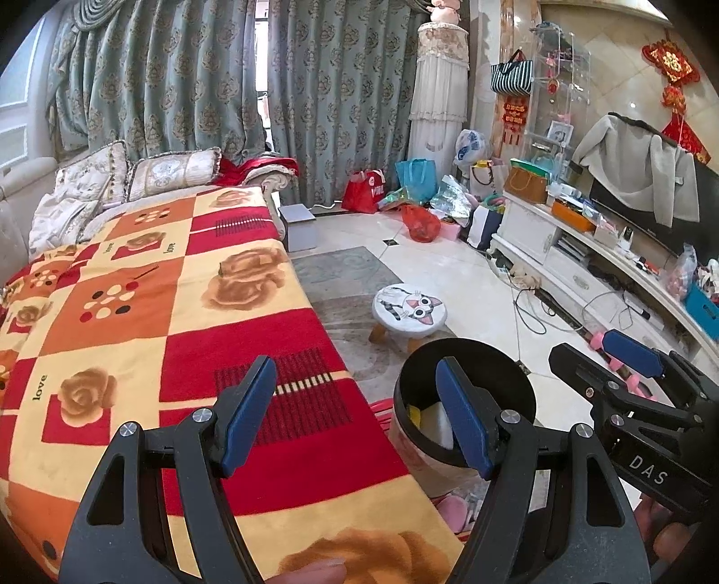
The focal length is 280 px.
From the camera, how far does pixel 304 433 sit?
254 millimetres

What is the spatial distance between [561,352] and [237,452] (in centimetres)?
15.8

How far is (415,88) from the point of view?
71.61 inches

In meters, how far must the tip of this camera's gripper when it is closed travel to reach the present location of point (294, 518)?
0.178

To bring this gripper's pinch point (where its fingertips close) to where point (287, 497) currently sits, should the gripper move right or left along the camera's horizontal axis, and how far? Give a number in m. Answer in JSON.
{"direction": "left", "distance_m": 0.061}

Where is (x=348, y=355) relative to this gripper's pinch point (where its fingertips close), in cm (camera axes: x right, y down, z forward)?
(-2.6, 18.4, 84.4)

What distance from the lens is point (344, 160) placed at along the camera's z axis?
6.952 ft

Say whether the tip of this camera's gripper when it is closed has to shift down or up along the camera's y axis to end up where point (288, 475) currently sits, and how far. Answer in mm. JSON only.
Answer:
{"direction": "down", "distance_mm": 136}

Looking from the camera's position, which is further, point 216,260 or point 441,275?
point 441,275

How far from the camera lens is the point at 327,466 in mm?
226

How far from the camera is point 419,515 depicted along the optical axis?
186 mm

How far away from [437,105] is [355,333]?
1904mm

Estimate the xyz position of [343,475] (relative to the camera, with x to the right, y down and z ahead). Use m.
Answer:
(-0.011, 0.170, 0.220)

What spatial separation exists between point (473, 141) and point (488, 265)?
0.965m

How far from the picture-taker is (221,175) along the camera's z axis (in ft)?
4.535

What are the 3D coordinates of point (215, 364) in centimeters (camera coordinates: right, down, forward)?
(-17.9, 9.0, 31.3)

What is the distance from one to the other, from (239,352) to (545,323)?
1.407m

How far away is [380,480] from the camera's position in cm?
21.7

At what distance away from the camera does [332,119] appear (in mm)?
1846

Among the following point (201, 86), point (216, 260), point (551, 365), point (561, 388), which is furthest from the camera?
point (201, 86)

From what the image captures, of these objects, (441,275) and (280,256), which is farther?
(441,275)

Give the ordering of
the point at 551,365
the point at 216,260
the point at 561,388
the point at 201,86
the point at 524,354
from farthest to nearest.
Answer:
the point at 201,86 → the point at 524,354 → the point at 561,388 → the point at 216,260 → the point at 551,365

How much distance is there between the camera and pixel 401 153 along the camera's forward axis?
2.245 m

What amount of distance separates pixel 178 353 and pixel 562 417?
3.827 feet

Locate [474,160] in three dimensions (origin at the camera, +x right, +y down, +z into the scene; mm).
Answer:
(895, -1009, 1785)

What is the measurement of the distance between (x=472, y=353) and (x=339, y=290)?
0.932 metres

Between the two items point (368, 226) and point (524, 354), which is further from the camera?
point (368, 226)
